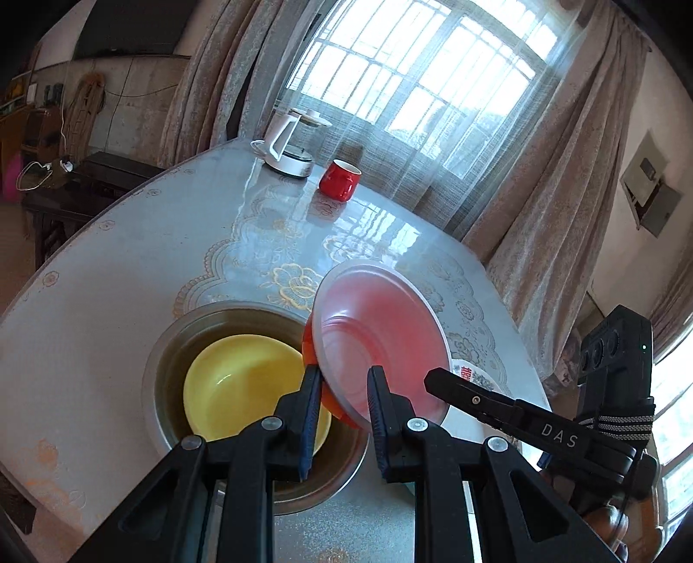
The real-world distance between the tilted pink bowl @ <381, 342> and the point at <206, 223> is approximately 322 mm.
The real-world distance between the point at <178, 408> and the metal basin @ <173, 347> is approximately 46 mm.
The real-world distance between the point at <198, 258> and the point at <184, 449> is approximately 296 mm.
The real-world distance between the point at <218, 447> and the point at <135, 351> is approximately 195 mm.
The estimated depth of the metal basin @ <173, 347> from the camera is 168 mm.
Along the camera's viewing axis, the tilted pink bowl @ <381, 342> is 197 mm out.
